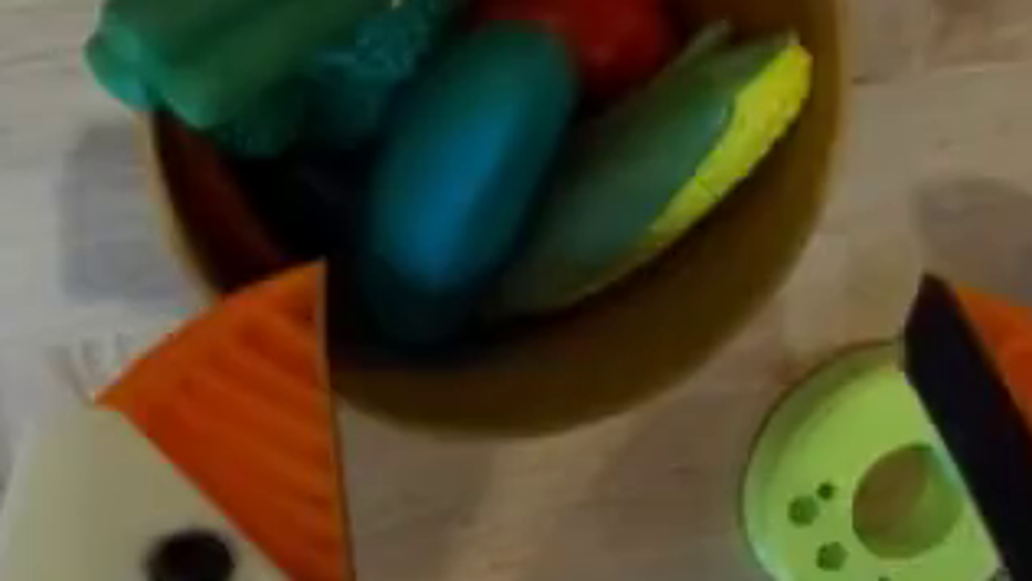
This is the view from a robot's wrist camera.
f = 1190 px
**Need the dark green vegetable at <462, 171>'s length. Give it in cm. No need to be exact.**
7

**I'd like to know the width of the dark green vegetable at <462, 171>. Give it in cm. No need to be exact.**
3

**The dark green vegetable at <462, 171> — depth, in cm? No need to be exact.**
23

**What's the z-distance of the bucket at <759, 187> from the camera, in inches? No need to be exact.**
10

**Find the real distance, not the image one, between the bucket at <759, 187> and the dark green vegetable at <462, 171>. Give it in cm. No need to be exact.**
7

